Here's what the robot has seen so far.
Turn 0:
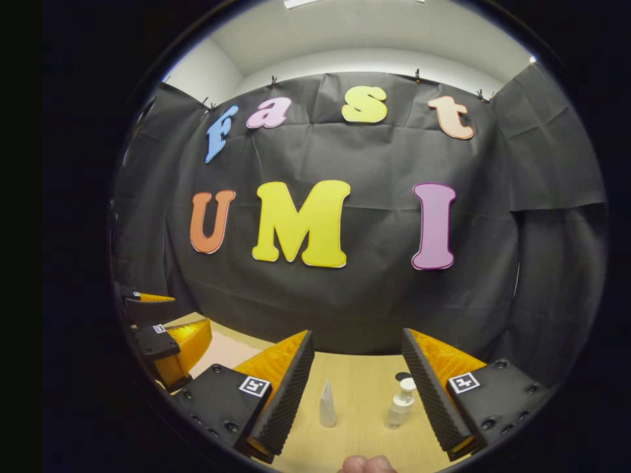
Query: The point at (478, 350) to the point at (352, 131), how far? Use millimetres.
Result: 1218
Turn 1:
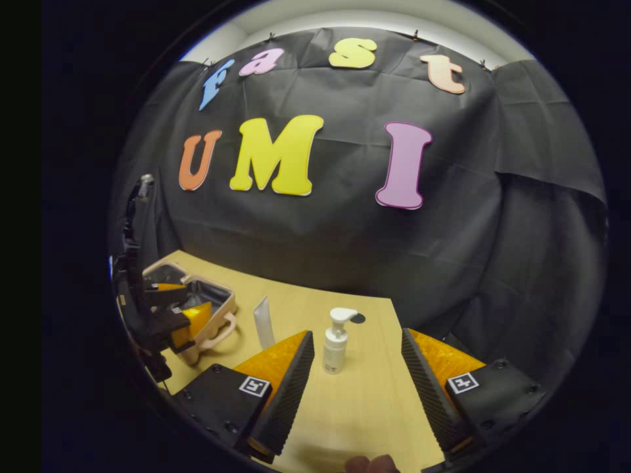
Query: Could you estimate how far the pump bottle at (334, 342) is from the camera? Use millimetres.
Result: 367
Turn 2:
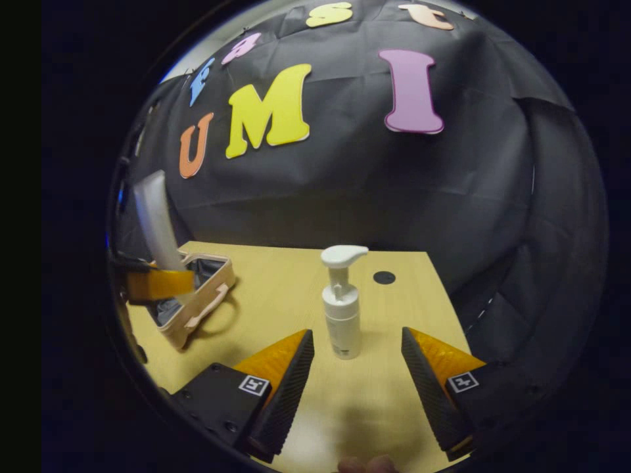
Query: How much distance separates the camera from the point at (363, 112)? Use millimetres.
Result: 513
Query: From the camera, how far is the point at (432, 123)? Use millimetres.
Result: 469
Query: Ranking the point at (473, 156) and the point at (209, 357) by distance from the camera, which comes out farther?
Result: point at (473, 156)
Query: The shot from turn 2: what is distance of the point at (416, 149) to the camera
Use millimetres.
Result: 537
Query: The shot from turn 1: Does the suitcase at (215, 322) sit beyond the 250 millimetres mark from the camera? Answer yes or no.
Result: Yes
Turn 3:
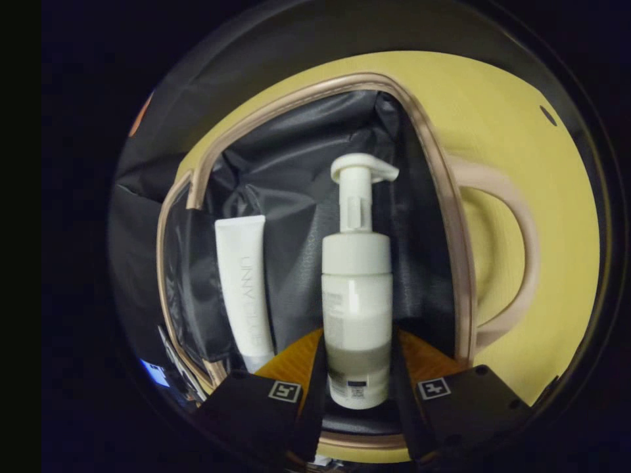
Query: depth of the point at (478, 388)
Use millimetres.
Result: 42
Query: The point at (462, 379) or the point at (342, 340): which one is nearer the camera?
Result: point at (462, 379)
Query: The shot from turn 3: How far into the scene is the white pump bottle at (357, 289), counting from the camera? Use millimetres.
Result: 99
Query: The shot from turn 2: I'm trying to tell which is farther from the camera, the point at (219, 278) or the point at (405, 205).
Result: point at (405, 205)
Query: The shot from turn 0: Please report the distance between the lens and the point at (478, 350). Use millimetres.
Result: 616
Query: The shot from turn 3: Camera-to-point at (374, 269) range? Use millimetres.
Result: 99
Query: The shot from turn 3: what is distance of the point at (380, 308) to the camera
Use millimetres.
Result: 97
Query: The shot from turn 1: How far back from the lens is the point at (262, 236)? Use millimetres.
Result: 851
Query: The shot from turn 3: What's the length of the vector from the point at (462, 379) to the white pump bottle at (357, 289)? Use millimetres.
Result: 69
